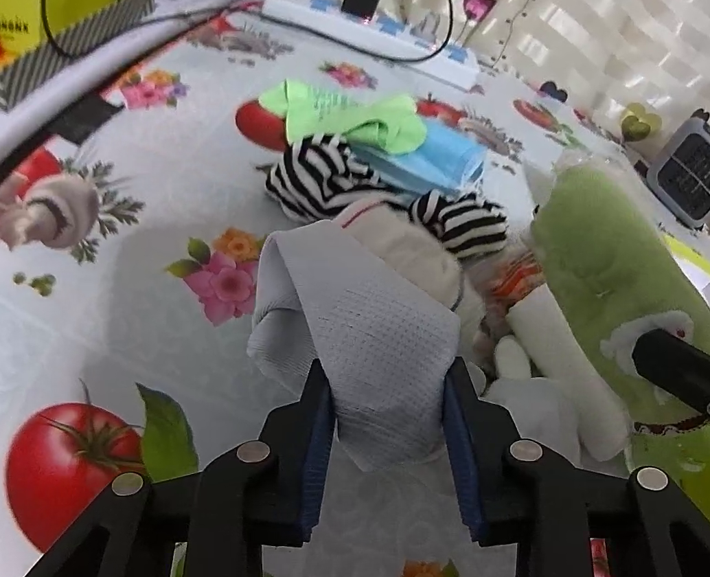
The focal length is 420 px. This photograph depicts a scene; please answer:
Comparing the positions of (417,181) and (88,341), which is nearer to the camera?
(88,341)

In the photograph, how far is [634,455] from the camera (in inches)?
7.46

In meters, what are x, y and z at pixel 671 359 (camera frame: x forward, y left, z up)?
(0.112, -0.105, -0.026)

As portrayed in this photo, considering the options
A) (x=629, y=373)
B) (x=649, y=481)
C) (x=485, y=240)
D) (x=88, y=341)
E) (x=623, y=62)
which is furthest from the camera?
(x=623, y=62)

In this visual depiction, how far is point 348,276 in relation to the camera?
11.9 centimetres

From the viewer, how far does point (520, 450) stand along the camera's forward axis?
0.076m

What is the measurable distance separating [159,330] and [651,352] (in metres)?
0.192

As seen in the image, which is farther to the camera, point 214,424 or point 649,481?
point 214,424

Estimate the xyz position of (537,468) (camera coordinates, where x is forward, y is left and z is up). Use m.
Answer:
(0.071, -0.034, -0.035)

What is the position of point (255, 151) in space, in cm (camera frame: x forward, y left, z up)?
(25.4, 6.4, 8.6)

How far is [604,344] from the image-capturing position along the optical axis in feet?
0.446

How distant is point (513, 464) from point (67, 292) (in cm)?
18.7

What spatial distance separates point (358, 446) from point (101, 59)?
1.168 feet

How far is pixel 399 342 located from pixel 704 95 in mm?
700

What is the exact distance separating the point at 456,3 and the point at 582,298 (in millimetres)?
512

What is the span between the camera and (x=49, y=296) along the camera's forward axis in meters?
0.157

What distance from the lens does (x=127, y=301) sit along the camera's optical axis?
0.561ft

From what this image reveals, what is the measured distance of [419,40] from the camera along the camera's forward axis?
416 millimetres

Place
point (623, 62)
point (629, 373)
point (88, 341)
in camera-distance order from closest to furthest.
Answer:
point (629, 373), point (88, 341), point (623, 62)

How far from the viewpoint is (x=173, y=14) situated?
0.353 meters

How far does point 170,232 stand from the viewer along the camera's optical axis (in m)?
0.199

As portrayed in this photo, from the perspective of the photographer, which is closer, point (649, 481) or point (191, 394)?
point (649, 481)

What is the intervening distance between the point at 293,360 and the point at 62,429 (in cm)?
10.0
